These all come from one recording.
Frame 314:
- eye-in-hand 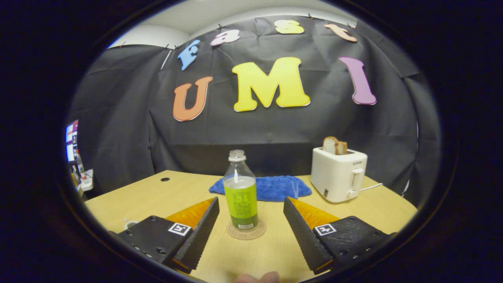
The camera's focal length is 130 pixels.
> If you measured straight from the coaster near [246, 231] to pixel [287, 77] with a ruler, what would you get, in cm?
63.4 centimeters.
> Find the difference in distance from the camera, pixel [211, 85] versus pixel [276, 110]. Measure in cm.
8.9 centimeters.
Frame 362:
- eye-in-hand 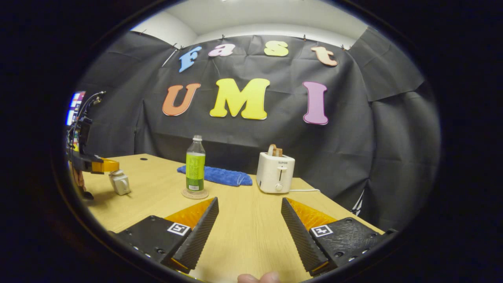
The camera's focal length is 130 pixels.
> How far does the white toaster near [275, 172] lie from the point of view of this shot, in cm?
44.5 centimeters.
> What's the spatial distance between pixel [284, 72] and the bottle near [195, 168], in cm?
78.9 centimeters.
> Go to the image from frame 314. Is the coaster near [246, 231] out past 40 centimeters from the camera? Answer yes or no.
No.
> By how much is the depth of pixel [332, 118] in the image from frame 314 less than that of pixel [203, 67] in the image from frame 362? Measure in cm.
32.7 centimeters.
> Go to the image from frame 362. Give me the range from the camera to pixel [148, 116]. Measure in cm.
76.1 centimeters.
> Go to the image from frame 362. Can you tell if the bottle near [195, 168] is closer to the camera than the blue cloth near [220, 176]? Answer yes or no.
Yes.
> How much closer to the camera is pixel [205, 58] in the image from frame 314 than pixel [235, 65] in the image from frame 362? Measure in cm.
10.9 centimeters.
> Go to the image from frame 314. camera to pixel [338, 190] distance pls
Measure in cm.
27.5 centimeters.
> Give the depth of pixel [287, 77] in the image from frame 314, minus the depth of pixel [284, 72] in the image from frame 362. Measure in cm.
-20.2 centimeters.
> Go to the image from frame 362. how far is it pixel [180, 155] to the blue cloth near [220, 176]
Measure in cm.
37.0 centimeters.
